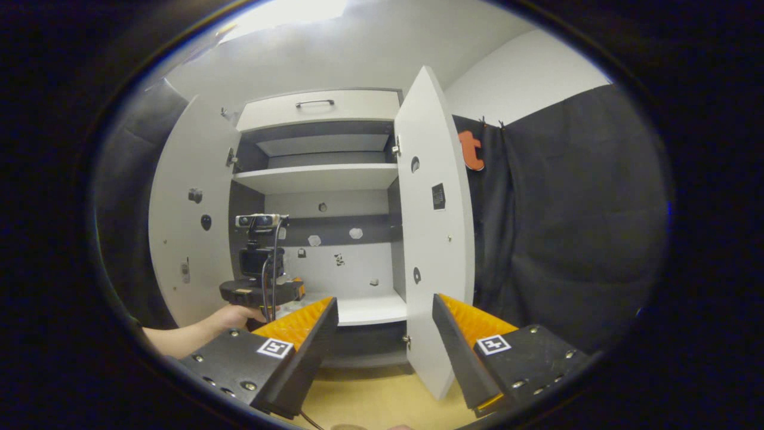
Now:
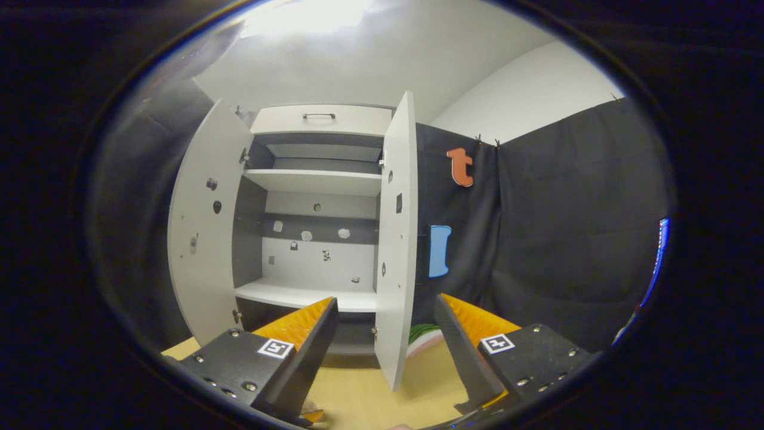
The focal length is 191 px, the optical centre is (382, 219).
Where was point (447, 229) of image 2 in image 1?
hidden
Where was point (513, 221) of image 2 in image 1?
[528, 204]
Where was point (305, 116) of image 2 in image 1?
[299, 105]
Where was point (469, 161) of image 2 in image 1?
[477, 144]
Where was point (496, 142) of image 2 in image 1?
[501, 123]
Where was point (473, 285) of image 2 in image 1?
[495, 274]
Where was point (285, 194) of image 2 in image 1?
[285, 196]
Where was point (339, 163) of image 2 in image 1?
[342, 156]
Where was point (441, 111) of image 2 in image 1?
hidden
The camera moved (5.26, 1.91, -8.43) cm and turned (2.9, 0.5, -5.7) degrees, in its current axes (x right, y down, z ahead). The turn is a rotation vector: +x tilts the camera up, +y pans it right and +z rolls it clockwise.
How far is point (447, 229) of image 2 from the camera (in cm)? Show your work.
Match in image 1: hidden, so can't triangulate
Estimated depth ≈ 101.6 cm
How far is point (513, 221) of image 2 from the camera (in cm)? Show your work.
Match in image 1: (528, 204)
Lens distortion: too large to triangulate
Estimated depth ≈ 99.3 cm
